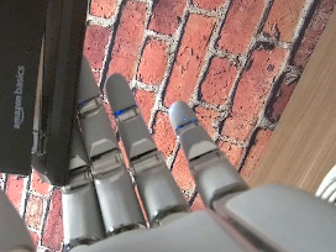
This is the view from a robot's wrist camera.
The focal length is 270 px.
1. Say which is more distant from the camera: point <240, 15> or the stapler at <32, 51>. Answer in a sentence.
Of the pair point <240, 15> and the stapler at <32, 51>, the one farther out is point <240, 15>.
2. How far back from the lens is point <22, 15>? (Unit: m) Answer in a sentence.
In camera coordinates, point <22, 15> has a depth of 0.103 metres.
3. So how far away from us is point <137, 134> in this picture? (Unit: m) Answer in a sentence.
Seen from the camera, point <137, 134> lies at a depth of 0.138 metres.
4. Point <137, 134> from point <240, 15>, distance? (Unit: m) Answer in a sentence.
The estimated distance from point <240, 15> to point <137, 134> is 0.544 metres.
